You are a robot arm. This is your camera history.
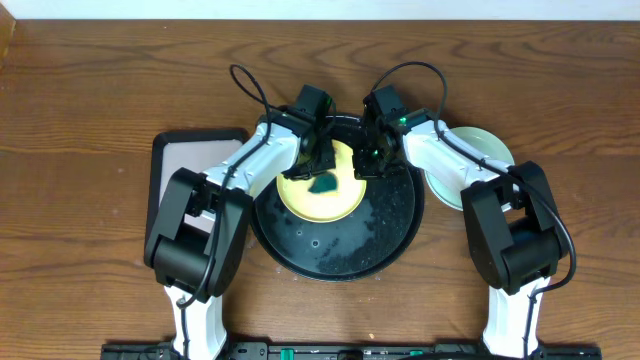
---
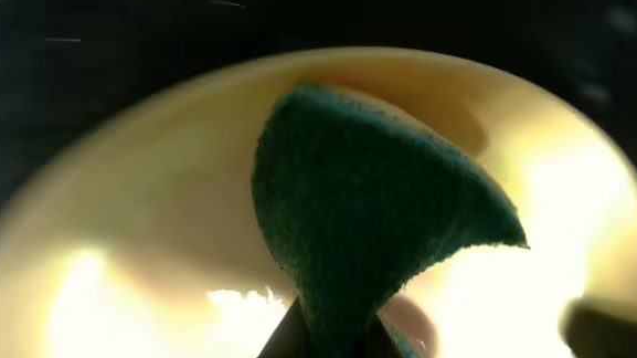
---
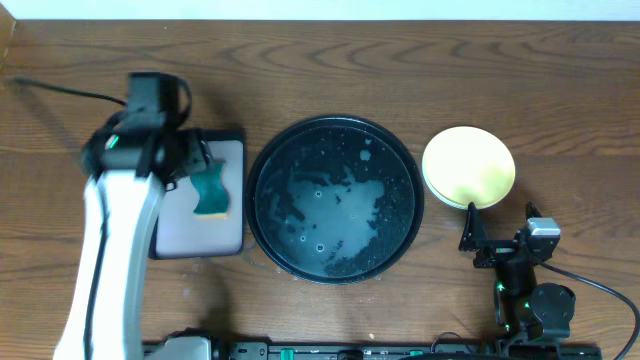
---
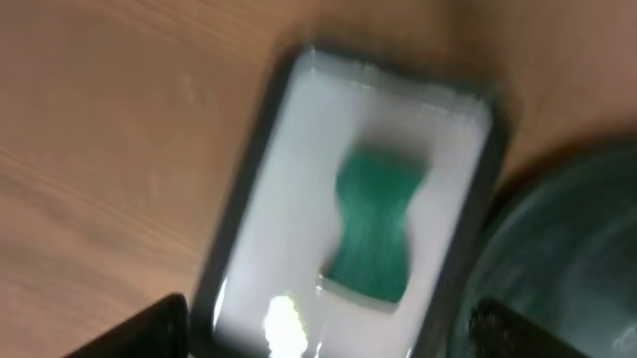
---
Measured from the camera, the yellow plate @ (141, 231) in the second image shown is 9.3 centimetres away.
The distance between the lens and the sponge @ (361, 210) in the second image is 7.6 centimetres.
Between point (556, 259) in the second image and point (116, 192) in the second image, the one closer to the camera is point (116, 192) in the second image.
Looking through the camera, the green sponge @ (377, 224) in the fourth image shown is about 28.2 centimetres away.
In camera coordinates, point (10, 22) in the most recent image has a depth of 36.3 centimetres.
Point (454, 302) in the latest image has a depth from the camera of 29.1 centimetres.
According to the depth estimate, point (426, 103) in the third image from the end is 9.1 centimetres from the camera.
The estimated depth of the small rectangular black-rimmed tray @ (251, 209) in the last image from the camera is 31.7 centimetres.
